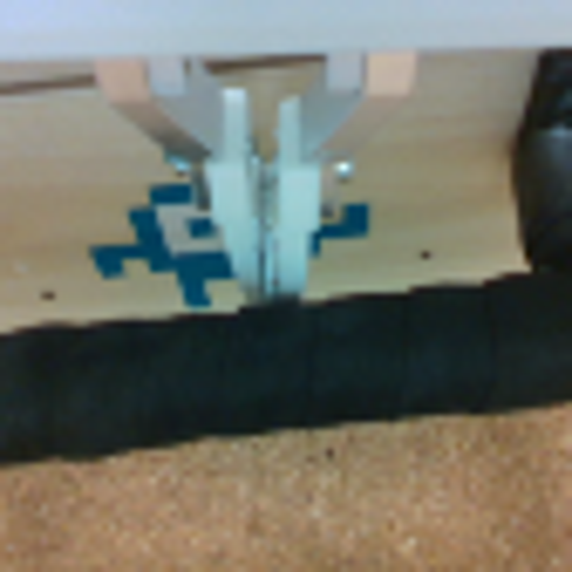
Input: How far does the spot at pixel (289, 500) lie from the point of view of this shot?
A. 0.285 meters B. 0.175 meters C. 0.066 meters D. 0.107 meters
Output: A.
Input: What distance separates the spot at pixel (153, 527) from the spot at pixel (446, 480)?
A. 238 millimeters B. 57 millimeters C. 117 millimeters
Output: C.
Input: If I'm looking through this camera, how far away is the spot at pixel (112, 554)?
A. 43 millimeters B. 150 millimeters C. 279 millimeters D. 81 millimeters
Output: C.
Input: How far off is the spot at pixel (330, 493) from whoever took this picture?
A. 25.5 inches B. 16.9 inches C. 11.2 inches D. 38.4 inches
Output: C.
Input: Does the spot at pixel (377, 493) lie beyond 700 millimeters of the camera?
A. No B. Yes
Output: A.
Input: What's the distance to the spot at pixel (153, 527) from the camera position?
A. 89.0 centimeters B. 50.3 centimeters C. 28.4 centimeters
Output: C.
